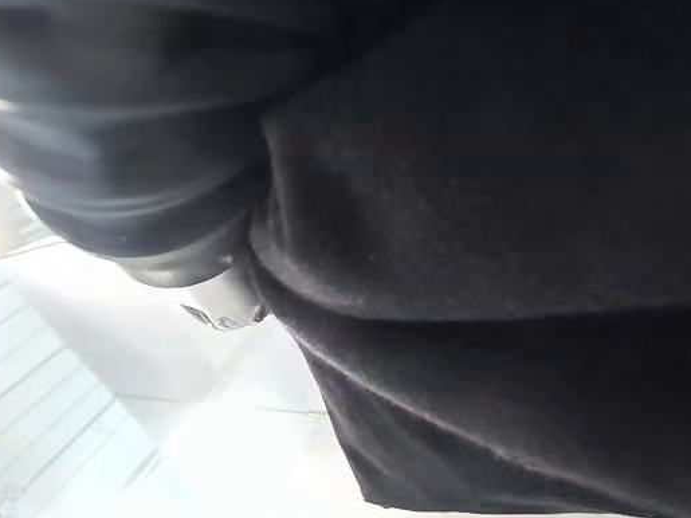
What's the depth of the spot at column 426, row 169 in this frame? Answer in m. Leave out the unit.
0.055

distance camera the spot at column 98, row 201
Answer in m. Leave out the unit.
0.075

How far from the camera would you say the spot at column 495, row 62 is? Answer in m. Leave out the unit.
0.049

please estimate depth for the spot at column 464, row 244
Answer in m. Leave out the unit.
0.055

Guess how far the spot at column 311, row 35 is from the lens. Answer in m. Leave out the unit.
0.062

What's the range from the camera to the spot at column 184, row 58? Answer in m. Leave out the unit.
0.061

Check: the spot at column 560, row 34 nearer than 0.02 m to camera? Reply YES or NO.
NO

